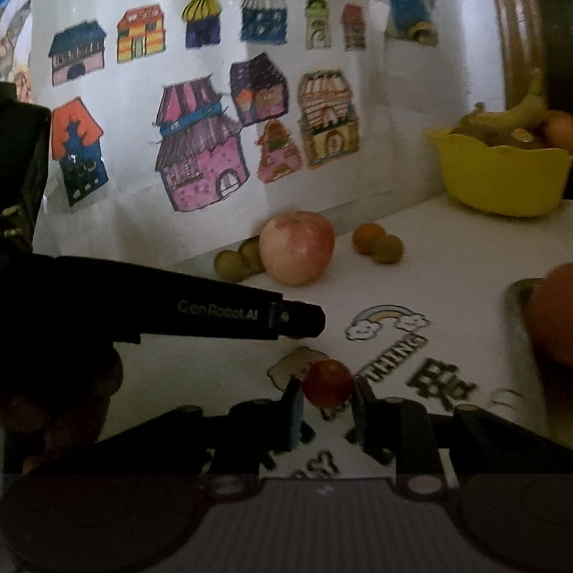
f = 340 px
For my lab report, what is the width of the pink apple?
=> 0.06m
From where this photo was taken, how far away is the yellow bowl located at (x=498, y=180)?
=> 0.33m
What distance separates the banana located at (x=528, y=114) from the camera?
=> 0.29m
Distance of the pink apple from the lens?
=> 0.26m
